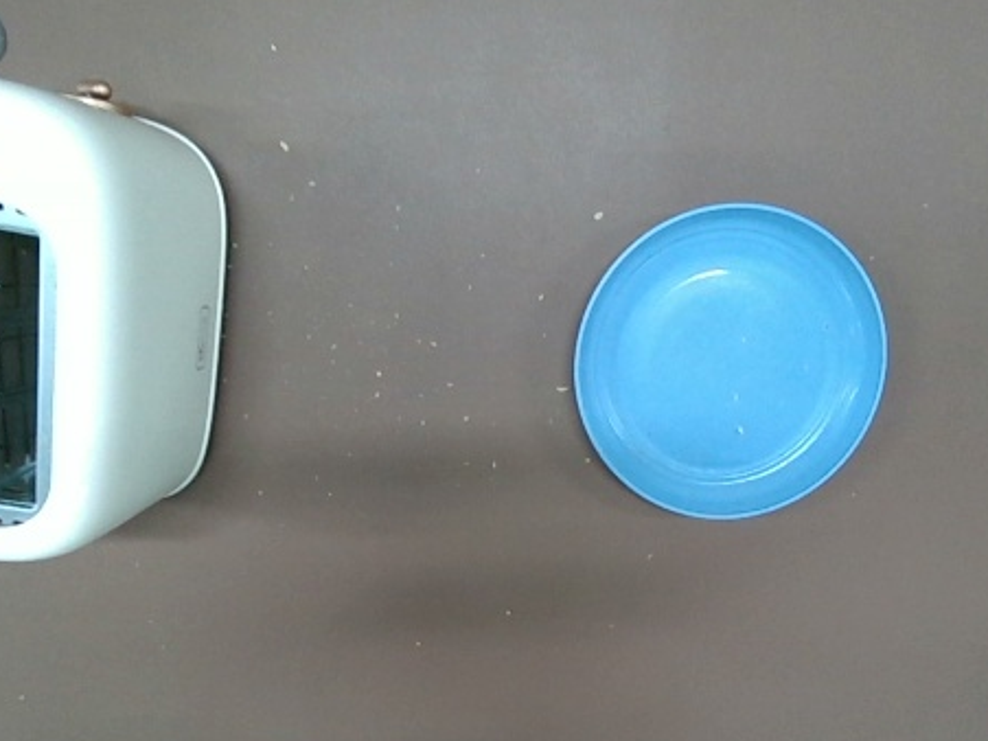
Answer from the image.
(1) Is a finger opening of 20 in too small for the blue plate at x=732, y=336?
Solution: no
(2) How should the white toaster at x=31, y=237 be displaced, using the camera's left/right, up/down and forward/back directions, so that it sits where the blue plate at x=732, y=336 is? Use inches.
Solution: right by 14.6 in, then down by 0.9 in, then forward by 5.5 in
